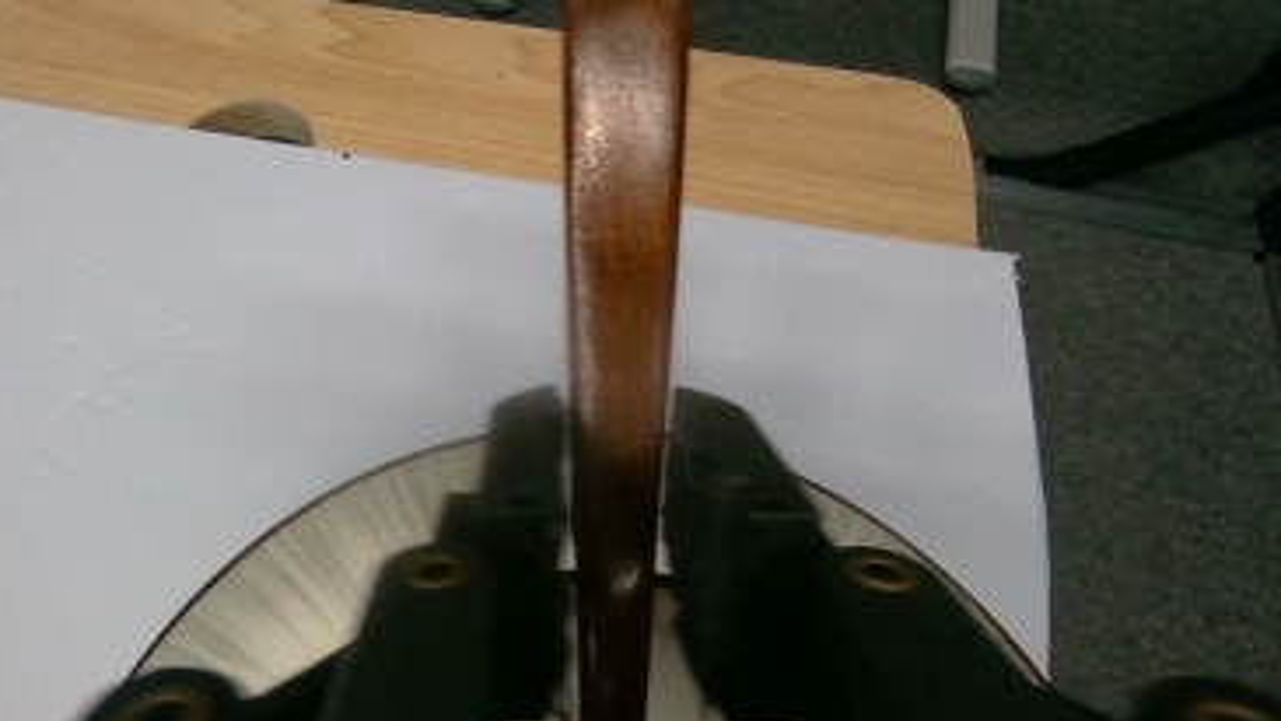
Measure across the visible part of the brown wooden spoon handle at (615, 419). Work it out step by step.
Real size ≈ 1.0 cm
Edge pixels: (573, 419), (664, 420)
Size in pixels = √((664 - 573)² + (420 - 419)²) = 91 px
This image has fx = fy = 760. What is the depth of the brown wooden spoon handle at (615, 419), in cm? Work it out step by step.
Distance from the camera = focal length · real size / size in pixels = 760 · 1.0 / 91 = 8.4 cm
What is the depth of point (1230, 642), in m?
0.799
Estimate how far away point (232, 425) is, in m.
0.196
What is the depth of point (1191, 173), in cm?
108.2
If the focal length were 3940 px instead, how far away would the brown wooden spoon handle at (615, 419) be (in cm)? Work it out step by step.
Distance from the camera = focal length · real size / size in pixels = 3940 · 1.0 / 91 = 43.3 cm
